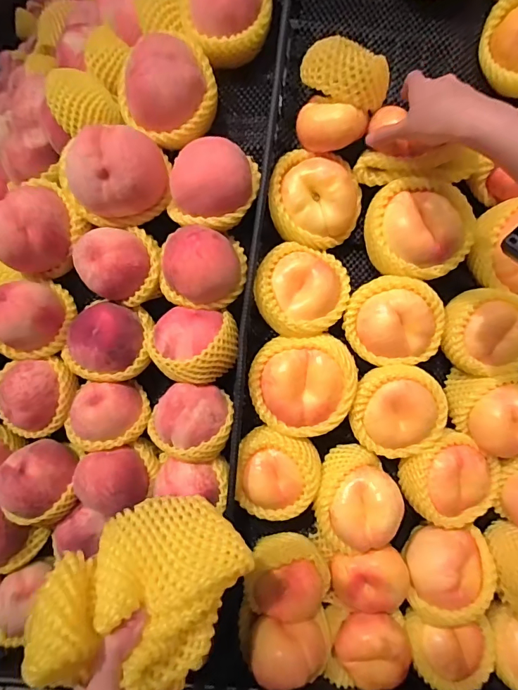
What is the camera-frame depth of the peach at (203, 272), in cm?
44.9
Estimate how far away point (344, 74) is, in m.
0.392
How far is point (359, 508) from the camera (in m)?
0.432
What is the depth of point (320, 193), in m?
0.433
